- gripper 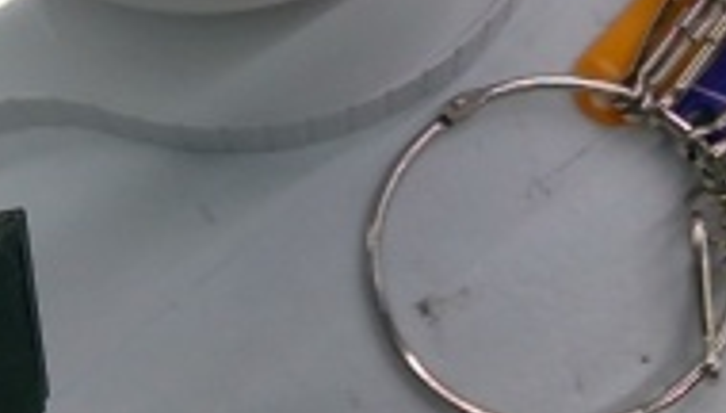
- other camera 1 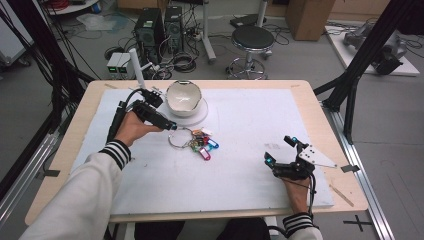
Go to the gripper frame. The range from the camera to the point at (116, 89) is 19.7 cm.
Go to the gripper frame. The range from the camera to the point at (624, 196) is 20.6 cm.
